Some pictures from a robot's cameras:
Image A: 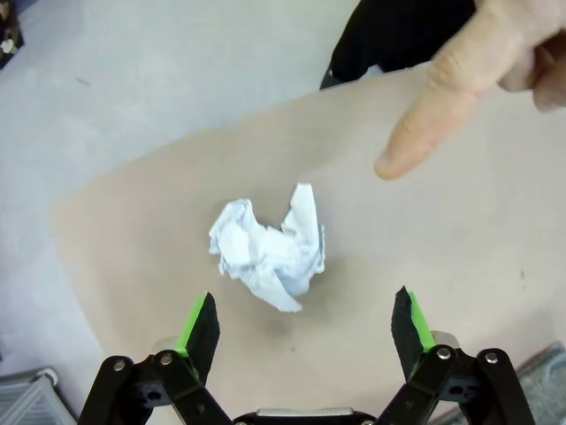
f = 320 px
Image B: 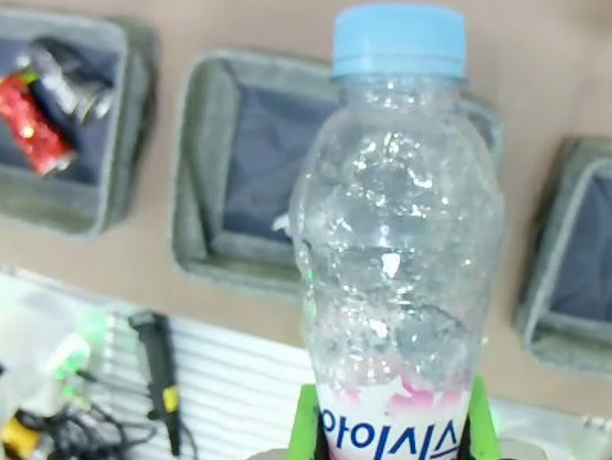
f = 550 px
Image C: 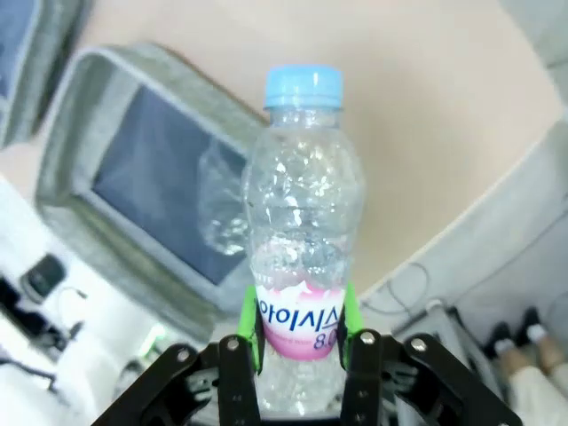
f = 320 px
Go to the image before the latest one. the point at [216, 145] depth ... 57cm.
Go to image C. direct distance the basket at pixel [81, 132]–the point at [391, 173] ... 34cm.
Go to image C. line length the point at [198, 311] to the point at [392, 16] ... 39cm.
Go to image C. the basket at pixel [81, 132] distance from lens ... 30cm.
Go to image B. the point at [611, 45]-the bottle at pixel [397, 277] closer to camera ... The bottle at pixel [397, 277].
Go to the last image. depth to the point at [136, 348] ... 54cm.
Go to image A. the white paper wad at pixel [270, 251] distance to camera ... 15cm.
